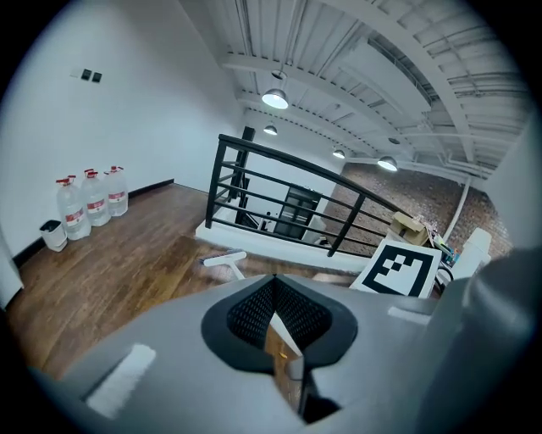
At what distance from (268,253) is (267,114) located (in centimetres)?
603.1

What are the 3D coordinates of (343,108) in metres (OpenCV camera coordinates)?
(1.943, -2.822, 2.621)

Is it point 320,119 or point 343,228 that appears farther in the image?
point 320,119

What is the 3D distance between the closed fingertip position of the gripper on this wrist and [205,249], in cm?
118.2

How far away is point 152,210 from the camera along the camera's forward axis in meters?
1.24

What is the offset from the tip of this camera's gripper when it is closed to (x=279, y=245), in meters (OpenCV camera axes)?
(0.072, 0.300, 1.250)

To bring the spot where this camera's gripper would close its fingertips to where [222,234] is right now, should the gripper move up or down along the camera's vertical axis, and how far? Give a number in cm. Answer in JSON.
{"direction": "down", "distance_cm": 16.3}

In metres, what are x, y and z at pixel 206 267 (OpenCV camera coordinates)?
(-0.521, 0.435, 0.909)

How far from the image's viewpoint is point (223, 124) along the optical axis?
11.261 feet

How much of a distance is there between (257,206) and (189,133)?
395.5cm

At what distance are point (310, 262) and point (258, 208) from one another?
452.8 cm

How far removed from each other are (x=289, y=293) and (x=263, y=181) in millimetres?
5887

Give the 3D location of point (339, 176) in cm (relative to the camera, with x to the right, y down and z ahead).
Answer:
(61.1, -32.8, 105.8)

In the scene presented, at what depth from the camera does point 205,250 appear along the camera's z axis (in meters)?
1.07

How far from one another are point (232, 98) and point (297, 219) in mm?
6499

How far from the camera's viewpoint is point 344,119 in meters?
3.14

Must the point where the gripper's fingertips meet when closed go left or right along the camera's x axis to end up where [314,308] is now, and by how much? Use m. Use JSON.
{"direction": "right", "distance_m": 0.018}

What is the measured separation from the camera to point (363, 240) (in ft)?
12.99

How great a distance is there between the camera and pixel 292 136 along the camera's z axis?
5297mm

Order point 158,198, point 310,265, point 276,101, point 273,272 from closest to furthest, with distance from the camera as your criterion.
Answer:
point 273,272, point 310,265, point 158,198, point 276,101

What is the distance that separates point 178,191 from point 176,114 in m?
1.37

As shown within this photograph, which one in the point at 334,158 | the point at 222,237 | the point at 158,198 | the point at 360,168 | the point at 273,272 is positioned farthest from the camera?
the point at 334,158

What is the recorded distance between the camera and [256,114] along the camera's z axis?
15.942ft

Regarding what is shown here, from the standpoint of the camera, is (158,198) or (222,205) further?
(158,198)

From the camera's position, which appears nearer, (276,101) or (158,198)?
(158,198)

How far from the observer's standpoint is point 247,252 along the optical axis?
125.4 cm

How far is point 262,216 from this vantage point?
1203 millimetres
